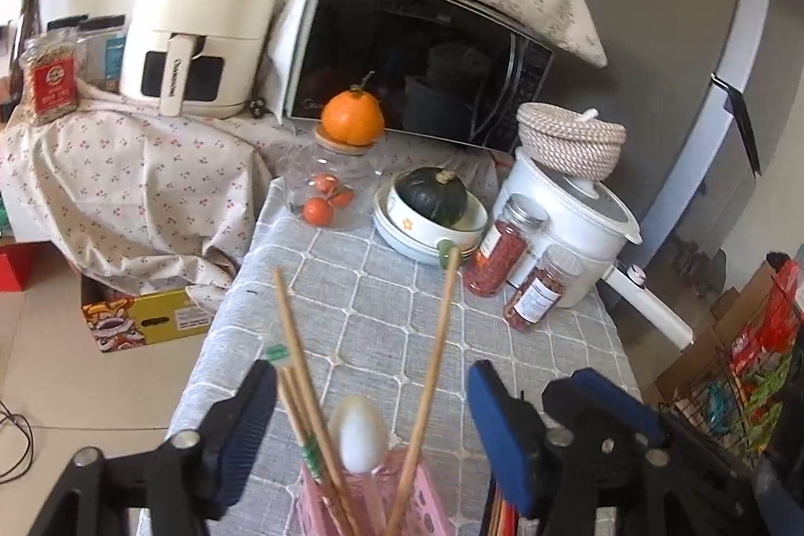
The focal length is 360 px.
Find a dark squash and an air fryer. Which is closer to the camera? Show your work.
Dark squash: at (437, 209), depth ~ 48.6 cm
Air fryer: at (199, 30), depth ~ 38.4 cm
Comparison: 38.4 < 48.6
Closer to the camera: air fryer
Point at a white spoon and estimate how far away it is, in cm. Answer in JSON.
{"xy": [361, 435], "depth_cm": 18.0}
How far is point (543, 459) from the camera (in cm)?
7.4
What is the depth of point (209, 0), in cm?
35.9
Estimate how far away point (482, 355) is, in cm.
42.1
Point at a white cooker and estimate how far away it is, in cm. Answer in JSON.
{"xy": [575, 212], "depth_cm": 41.7}
